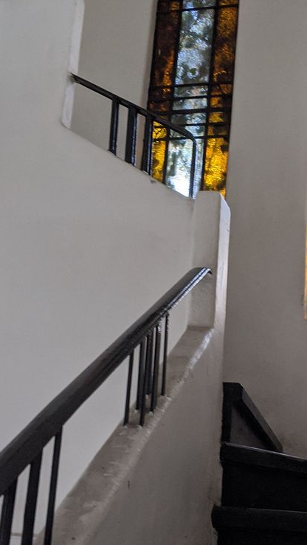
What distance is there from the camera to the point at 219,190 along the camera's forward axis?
5.31 metres

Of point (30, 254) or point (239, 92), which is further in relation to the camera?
point (239, 92)

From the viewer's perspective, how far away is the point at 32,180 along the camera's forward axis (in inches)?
156

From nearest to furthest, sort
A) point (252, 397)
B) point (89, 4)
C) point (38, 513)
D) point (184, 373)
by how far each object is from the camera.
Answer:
point (184, 373)
point (38, 513)
point (252, 397)
point (89, 4)

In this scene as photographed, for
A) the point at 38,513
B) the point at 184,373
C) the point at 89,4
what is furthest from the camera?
the point at 89,4

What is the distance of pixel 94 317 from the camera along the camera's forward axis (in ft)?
12.2

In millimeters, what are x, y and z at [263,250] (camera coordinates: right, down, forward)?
(712, -141, 5030)

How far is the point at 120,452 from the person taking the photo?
192 cm

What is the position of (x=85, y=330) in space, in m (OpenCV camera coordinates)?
(-0.32, 0.28, 3.72)

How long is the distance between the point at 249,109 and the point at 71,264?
2.17m

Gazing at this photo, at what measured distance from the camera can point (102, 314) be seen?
12.2 feet

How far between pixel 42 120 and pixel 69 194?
0.45 meters

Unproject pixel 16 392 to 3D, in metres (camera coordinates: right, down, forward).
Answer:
(-0.65, 0.57, 3.70)

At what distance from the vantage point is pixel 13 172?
3999 millimetres

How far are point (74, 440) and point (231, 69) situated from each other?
3203mm

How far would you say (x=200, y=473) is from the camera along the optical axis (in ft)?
8.52

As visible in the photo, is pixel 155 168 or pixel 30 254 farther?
pixel 155 168

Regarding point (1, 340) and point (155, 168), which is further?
point (155, 168)

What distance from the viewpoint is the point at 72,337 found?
3.73m

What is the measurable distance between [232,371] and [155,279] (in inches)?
54.5

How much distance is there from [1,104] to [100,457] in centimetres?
269

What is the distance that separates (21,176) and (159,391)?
197 centimetres

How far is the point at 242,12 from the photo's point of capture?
5660 mm
